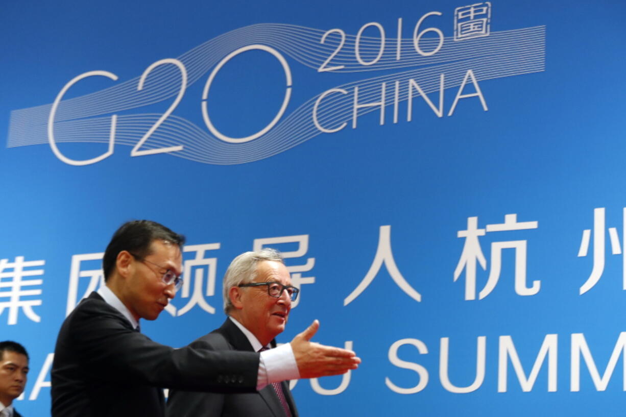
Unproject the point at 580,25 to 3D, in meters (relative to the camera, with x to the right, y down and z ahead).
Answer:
(1.05, -0.72, 3.76)

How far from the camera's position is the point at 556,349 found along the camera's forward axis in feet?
11.2

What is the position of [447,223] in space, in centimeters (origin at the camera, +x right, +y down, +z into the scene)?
(53, 6, 378)

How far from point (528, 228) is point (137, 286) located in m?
1.79

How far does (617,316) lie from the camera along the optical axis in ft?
11.0

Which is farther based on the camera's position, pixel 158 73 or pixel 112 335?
pixel 158 73

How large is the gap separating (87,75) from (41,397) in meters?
1.62

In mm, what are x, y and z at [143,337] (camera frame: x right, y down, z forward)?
(-375, 286, 2115)

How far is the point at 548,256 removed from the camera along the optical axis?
3.52 meters

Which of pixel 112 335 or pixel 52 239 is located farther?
pixel 52 239

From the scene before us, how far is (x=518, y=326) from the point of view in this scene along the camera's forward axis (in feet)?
11.5

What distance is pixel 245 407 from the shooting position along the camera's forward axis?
106 inches

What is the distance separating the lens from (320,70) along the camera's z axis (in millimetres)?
4250

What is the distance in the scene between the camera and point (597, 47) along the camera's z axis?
3.71 metres

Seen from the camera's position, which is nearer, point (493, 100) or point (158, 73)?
point (493, 100)

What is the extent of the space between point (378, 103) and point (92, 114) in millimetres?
1556

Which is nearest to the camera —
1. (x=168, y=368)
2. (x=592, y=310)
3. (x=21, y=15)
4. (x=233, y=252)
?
(x=168, y=368)

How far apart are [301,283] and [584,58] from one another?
1450 millimetres

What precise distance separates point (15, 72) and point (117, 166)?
91cm

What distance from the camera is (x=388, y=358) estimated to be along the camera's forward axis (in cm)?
374

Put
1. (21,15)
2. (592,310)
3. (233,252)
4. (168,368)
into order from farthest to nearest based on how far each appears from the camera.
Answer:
(21,15) > (233,252) > (592,310) > (168,368)

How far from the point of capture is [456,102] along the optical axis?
3885 mm

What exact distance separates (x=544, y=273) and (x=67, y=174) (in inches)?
96.0
